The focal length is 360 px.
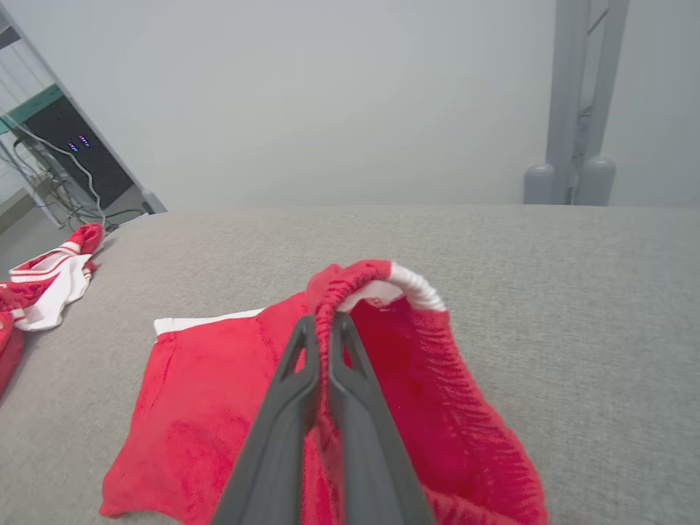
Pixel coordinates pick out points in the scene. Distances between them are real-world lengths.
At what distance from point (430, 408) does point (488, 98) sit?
483mm

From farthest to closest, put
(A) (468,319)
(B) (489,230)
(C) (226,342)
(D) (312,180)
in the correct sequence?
(D) (312,180), (B) (489,230), (C) (226,342), (A) (468,319)

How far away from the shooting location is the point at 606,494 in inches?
5.92

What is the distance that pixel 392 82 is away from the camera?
0.531 meters

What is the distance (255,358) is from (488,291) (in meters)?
0.162

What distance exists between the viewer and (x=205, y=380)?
0.228m

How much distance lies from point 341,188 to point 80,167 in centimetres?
131.6

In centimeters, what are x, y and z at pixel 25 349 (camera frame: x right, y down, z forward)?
(-36.7, 9.7, 36.1)

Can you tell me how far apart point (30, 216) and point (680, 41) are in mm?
2702

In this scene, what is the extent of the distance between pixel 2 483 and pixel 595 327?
17.33 inches

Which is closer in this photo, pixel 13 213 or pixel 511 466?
pixel 511 466

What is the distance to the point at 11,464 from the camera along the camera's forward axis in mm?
251

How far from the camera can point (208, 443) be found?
0.182 meters

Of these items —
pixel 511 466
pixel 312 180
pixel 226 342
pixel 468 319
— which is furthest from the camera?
pixel 312 180

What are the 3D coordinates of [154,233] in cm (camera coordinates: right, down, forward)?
(-27.6, -4.1, 48.6)

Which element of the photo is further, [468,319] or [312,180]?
[312,180]

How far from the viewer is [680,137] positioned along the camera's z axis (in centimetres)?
46.5

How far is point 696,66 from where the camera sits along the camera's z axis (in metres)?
0.412

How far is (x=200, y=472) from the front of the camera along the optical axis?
0.576 ft

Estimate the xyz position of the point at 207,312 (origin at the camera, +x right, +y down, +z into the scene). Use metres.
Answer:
(-0.127, 0.045, 0.307)

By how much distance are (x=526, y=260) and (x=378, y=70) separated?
0.387 meters

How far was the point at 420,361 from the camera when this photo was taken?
0.130m

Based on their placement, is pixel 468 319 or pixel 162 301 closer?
pixel 468 319
